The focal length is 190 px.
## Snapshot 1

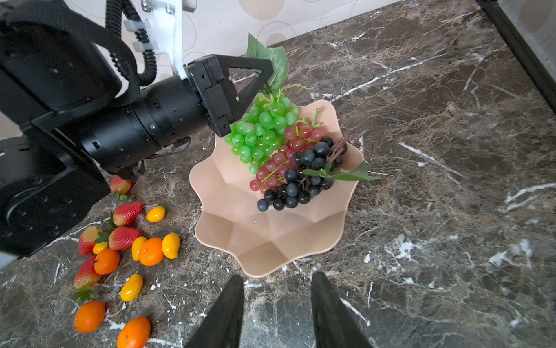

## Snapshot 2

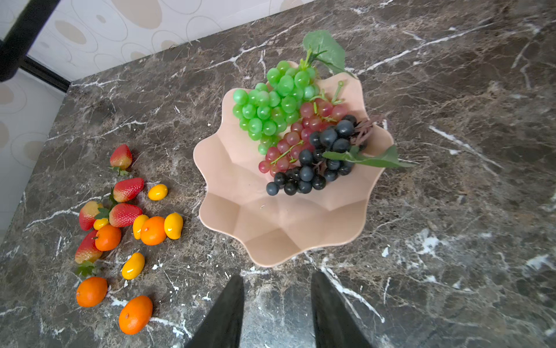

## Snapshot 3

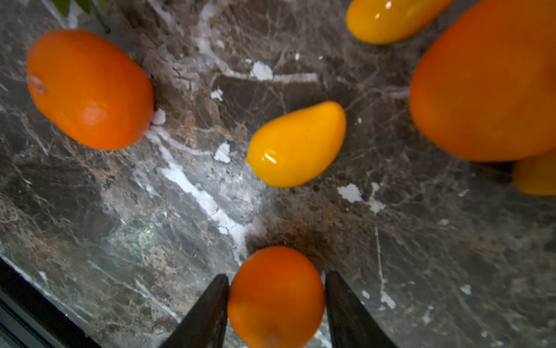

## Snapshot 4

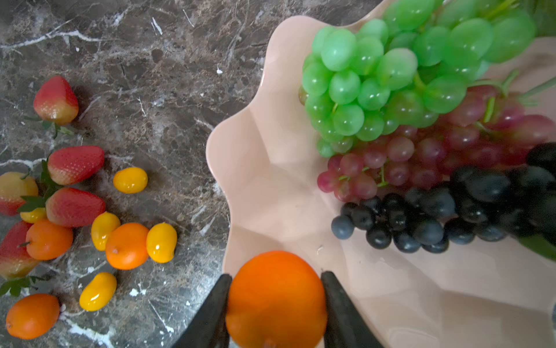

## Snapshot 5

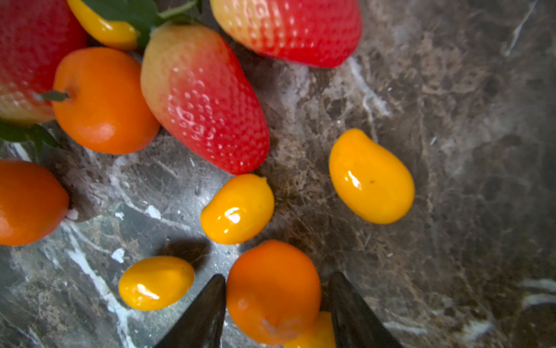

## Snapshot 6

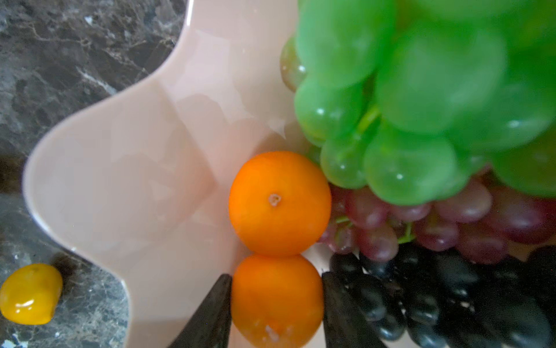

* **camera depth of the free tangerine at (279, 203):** 73 millimeters
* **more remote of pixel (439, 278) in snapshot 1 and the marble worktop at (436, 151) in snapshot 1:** The marble worktop at (436, 151) in snapshot 1
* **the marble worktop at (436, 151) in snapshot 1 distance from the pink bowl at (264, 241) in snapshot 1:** 271 millimeters
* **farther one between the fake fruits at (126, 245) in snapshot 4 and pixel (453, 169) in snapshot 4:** The fake fruits at (126, 245) in snapshot 4
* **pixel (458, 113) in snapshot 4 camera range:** 117 millimeters
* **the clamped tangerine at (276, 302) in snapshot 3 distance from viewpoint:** 76 millimeters
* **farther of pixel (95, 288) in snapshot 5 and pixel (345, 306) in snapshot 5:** Pixel (95, 288) in snapshot 5
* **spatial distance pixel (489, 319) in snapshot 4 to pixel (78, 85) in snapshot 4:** 460 millimeters
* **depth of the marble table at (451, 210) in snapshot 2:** 226 millimeters
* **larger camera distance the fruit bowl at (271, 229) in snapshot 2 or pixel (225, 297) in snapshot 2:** The fruit bowl at (271, 229) in snapshot 2
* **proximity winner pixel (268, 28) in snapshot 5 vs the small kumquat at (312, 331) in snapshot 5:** Pixel (268, 28) in snapshot 5
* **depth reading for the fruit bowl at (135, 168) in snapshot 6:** 67 millimeters
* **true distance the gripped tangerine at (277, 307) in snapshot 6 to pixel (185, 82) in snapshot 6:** 84 millimeters
